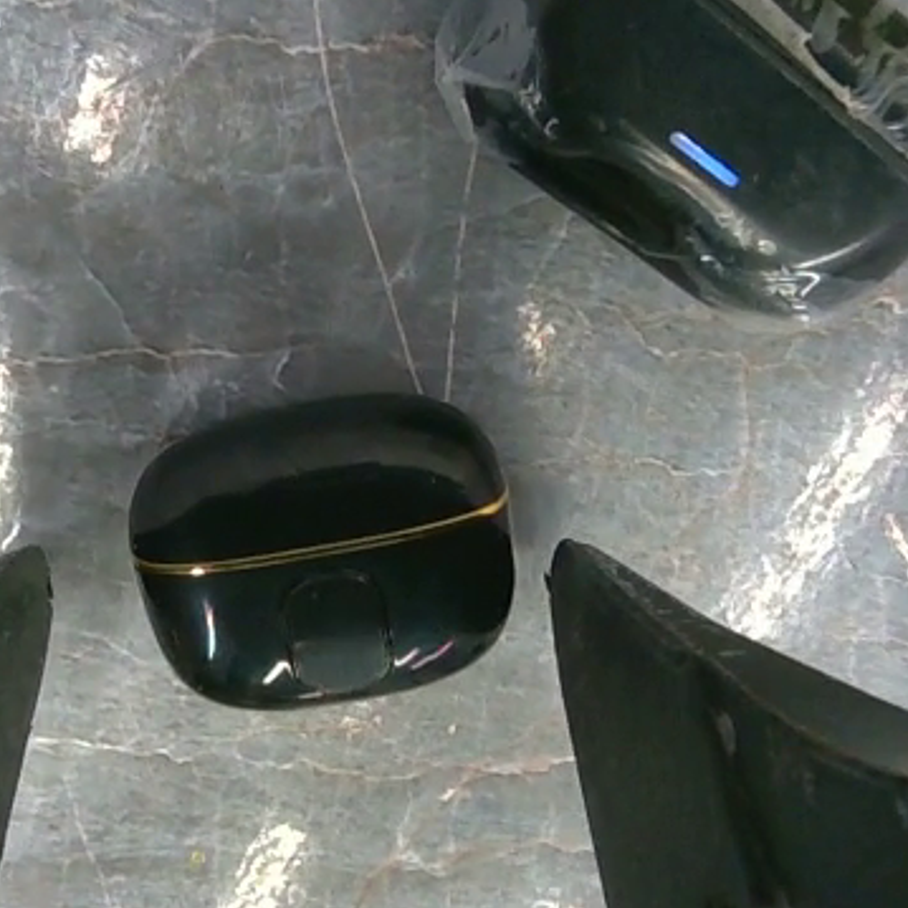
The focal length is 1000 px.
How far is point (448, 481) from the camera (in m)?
0.13
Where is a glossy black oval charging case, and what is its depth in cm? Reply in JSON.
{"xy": [322, 545], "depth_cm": 13.1}
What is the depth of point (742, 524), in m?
0.16
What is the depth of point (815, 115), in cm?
11.1
